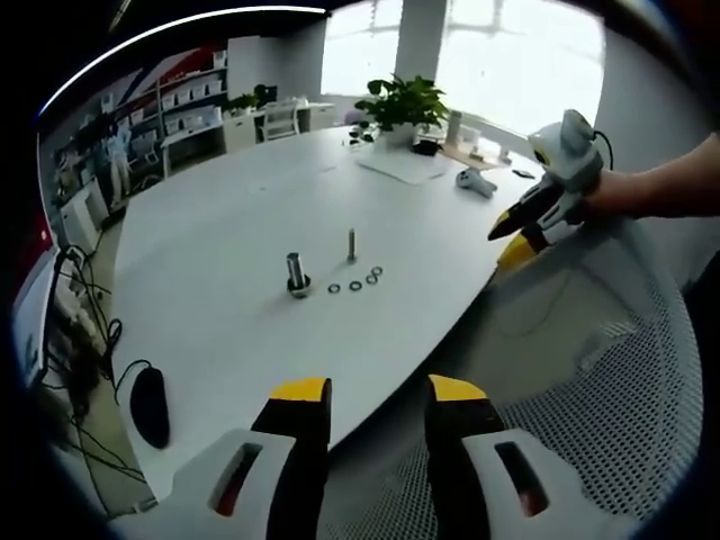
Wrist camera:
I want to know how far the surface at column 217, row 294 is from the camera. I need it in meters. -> 0.331
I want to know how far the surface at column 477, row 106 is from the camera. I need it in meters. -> 1.695
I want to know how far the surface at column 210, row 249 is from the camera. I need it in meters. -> 0.407
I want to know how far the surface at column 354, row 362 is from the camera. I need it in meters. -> 0.277
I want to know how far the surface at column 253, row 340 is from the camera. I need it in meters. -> 0.284
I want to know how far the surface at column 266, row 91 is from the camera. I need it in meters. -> 2.989
